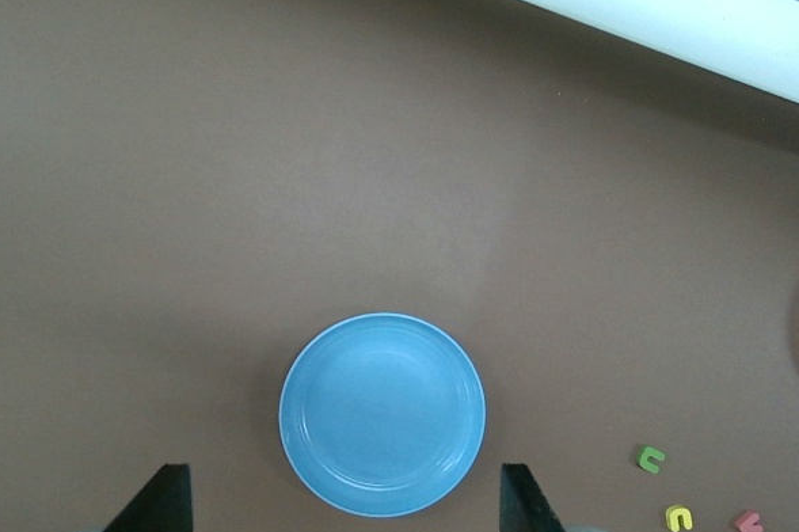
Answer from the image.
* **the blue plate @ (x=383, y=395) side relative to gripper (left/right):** Right.
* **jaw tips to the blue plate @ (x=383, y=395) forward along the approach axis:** 13.8 inches.
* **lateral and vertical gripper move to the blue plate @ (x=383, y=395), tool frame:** 0.5 inches to the right, 3.4 inches down.
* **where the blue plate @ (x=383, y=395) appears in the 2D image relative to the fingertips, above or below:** Above.
